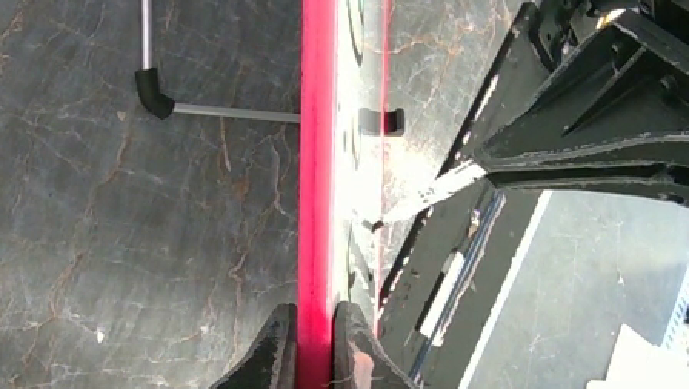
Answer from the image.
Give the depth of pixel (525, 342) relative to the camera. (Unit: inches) About 22.7 inches.
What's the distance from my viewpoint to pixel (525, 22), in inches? About 21.3 inches.
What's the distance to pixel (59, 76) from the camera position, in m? About 0.293 meters.
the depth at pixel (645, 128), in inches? About 10.5 inches.
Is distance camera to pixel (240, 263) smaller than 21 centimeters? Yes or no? No.
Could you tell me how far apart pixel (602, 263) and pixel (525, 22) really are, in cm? About 26.4 centimeters.
